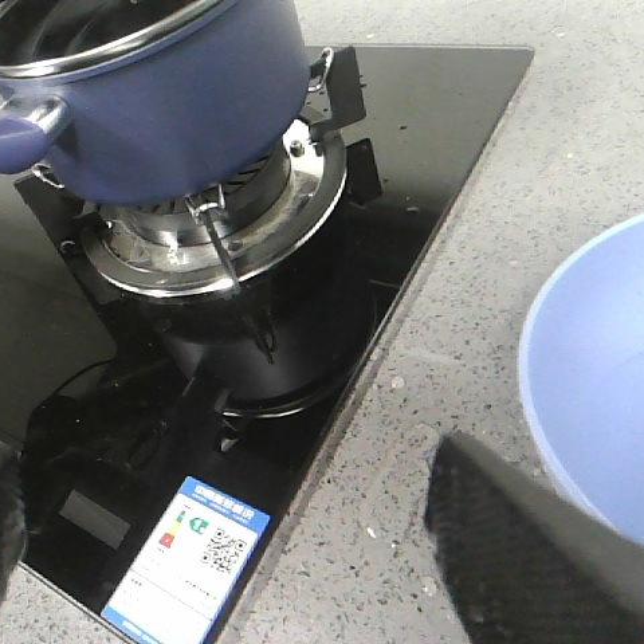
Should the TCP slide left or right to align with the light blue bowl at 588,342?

right

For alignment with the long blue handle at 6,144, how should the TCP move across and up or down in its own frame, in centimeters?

left 9.2 cm, then up 3.8 cm

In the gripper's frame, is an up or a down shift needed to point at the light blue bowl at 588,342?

down

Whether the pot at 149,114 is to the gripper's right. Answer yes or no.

no

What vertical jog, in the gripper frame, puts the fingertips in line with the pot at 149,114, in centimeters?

up 4.8 cm

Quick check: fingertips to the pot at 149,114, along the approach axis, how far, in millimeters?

roughly 209 mm

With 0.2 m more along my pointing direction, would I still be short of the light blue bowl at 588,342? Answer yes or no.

no

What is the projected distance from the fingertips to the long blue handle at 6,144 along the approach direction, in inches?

roughly 7.3 in

